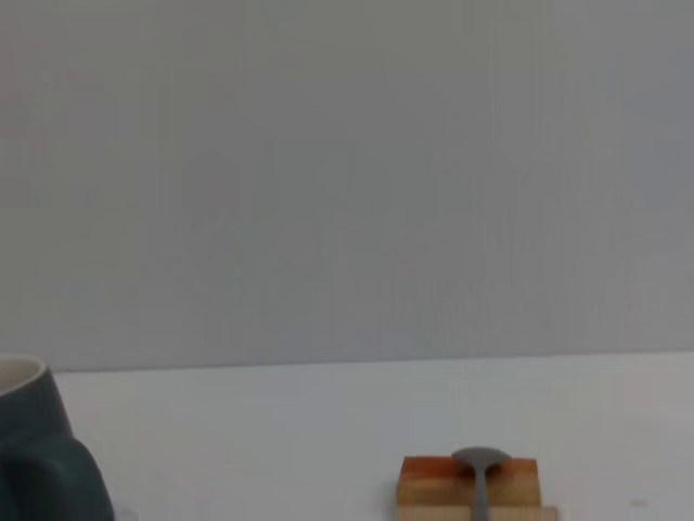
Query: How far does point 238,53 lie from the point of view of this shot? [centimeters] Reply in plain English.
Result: From the look of it, point 238,53 is 47.2 centimetres from the camera.
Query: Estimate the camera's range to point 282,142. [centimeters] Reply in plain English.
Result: Seen from the camera, point 282,142 lies at a depth of 48.6 centimetres.
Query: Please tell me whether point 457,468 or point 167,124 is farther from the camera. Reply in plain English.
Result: Between point 457,468 and point 167,124, the more distant from the lens is point 167,124.
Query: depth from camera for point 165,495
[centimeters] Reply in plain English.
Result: The camera depth at point 165,495 is 34.0 centimetres.
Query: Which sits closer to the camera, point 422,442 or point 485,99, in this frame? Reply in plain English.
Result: In this photo, of point 422,442 and point 485,99, the one closer to the camera is point 422,442.
